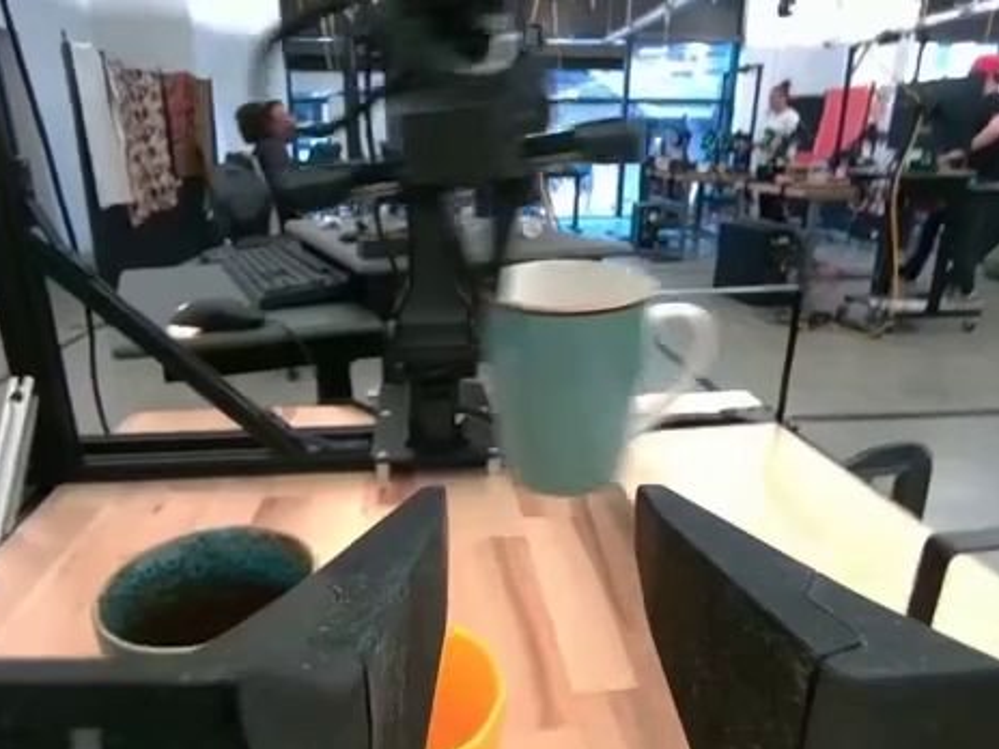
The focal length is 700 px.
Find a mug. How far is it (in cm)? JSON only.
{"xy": [571, 315], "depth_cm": 34.5}
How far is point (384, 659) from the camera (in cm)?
6.4
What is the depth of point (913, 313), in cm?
400.0
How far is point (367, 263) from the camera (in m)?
1.00
